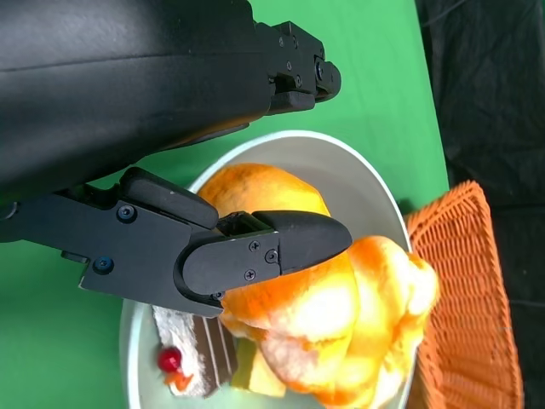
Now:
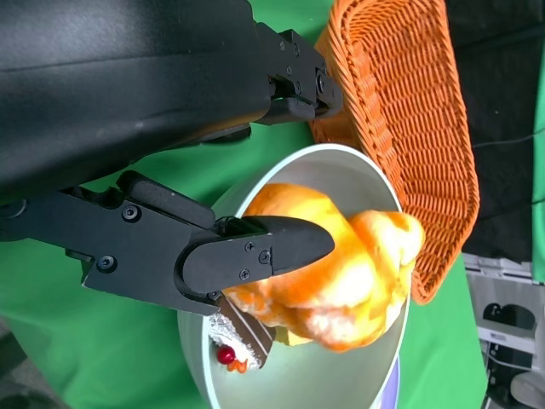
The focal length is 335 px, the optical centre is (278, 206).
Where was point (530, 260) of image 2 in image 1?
out of view
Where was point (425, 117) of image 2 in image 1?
[466, 300]
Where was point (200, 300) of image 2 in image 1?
on the gripper
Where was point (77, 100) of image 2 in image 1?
on the gripper
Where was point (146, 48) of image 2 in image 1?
on the gripper
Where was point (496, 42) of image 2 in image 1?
[524, 209]
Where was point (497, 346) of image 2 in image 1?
out of view
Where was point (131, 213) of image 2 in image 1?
on the gripper
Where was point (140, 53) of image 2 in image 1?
on the gripper
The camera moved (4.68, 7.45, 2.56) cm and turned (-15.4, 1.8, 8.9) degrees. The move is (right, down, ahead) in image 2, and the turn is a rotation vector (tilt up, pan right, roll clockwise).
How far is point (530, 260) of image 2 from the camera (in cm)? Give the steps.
In image 1: out of view, so can't triangulate
Estimated depth ~ 90.6 cm
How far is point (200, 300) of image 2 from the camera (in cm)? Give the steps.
In image 1: it moves with the camera, so can't triangulate
Estimated depth ~ 11.1 cm
